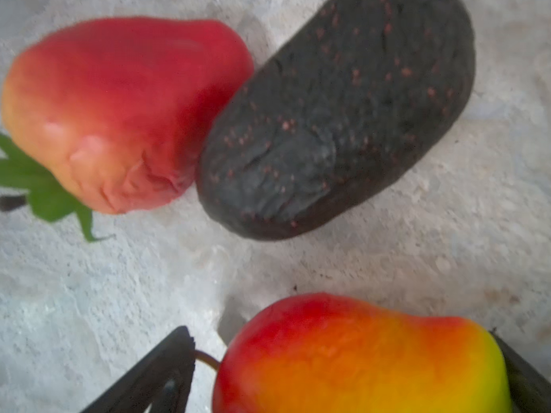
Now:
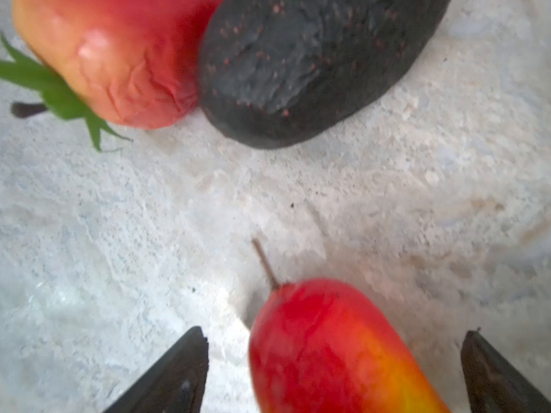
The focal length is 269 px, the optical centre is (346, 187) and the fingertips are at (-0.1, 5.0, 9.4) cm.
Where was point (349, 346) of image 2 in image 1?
out of view
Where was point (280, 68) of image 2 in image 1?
[288, 184]
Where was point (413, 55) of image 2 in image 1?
[427, 149]
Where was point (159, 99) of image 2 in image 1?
[156, 189]
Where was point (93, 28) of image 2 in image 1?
[86, 135]
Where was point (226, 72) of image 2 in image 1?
[230, 183]
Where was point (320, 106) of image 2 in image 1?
[329, 212]
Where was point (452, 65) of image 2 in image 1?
[463, 148]
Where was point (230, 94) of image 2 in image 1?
[233, 204]
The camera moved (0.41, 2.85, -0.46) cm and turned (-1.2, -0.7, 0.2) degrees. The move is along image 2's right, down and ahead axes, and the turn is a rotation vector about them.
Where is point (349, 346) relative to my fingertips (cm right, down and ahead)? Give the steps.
Match in image 1: out of view, so can't triangulate
Estimated depth: about 7.7 cm
Right of the camera: about 0.1 cm
Down from the camera: about 4.3 cm
From the fingertips = (right, down, depth) - fingertips = (0.1, 4.3, 7.7) - (-0.1, 5.0, 9.4) = (0.2, -0.7, -1.7) cm
Between the fingers? maybe
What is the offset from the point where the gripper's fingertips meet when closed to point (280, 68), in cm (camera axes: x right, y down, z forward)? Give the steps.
Match in image 1: (288, 184)
Lens distortion: small
Without the rotation = (288, 184) rotated by (1.2, 0.7, -0.2) degrees = (291, 179)
Parallax in y = 179 - 68 = 111 px
Pixels from centre = 179 - 187 = -8 px
Depth = (focal length * move down - pixels from centre * move ahead) / parallax = (269 * 2.85 - (-8) * (-0.46)) / 111 = (766.65 - 3.68) / 111 = 762.97 / 111 = 6.9 cm
Right of the camera = (x - centre x) * depth / focal length = (280 - 346) * 6.9 / 269 = -1.7 cm
Down from the camera = (y - centre y) * depth / focal length = (68 - 187) * 6.9 / 269 = -3.1 cm
From the fingertips = (right, down, depth) - fingertips = (-1.7, -3.1, 6.9) - (-0.1, 5.0, 9.4) = (-1.6, -8.1, -2.5) cm
Between the fingers? no
